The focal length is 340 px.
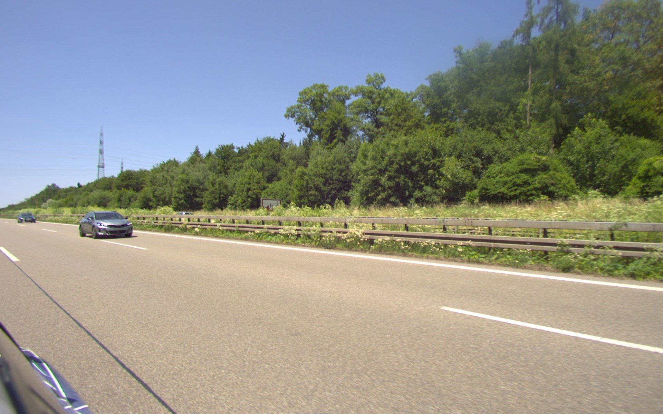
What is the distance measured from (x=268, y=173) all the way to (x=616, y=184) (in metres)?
52.9

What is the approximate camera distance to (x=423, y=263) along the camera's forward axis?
363 inches

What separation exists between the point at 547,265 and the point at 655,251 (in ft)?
6.33

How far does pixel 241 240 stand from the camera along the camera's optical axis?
16.5 m

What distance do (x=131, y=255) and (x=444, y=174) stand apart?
34623 mm

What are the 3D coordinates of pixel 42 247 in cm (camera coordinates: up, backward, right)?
(-172, -1470, -1208)

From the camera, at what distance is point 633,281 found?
669 centimetres

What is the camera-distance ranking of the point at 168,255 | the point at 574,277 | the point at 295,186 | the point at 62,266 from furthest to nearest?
the point at 295,186
the point at 168,255
the point at 62,266
the point at 574,277

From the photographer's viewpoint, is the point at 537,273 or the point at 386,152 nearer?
the point at 537,273

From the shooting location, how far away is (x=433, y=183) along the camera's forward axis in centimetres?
4409

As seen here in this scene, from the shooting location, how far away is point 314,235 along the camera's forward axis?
13.7 metres

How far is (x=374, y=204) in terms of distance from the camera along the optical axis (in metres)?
44.6

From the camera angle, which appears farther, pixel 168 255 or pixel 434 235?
pixel 168 255

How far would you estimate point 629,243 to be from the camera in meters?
7.34

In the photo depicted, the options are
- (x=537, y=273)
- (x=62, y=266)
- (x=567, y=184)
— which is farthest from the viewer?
(x=567, y=184)

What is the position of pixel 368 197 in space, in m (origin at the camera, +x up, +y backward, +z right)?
(1.09, -45.16, 5.49)

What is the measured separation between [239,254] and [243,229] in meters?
5.67

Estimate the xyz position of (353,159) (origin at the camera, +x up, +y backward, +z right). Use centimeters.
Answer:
(766, -5796, 448)

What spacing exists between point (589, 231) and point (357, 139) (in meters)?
53.7

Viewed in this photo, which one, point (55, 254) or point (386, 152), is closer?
point (55, 254)

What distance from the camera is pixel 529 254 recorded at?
8515 mm

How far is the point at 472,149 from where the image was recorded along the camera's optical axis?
40.3 m

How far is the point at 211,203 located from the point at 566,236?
72.4 m
